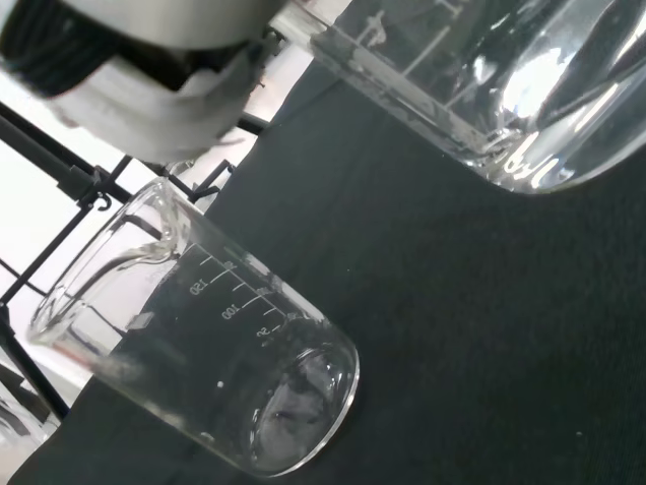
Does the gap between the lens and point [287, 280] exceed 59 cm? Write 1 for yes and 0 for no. 0
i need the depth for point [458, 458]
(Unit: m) Maybe 0.169 m.
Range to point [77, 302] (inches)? About 7.0 in from the camera.
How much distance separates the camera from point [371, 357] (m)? Somewhere near 0.230 m.
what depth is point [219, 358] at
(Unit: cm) Roughly 19.8 cm.
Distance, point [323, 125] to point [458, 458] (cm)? approx 35.8 cm
